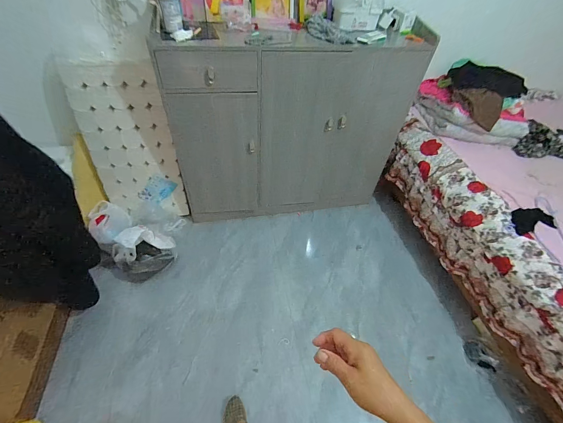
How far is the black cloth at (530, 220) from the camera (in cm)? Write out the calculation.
Endpoints: (513, 227), (554, 218)
Real size ≈ 18.5 cm
Size in the image = √((554 − 513)² + (227 − 218)²) = 42 px
Focal length ≈ 270 px
Distance = focal length × real size ÷ size in the image = 270 × 18.5 ÷ 42 = 118.9 cm
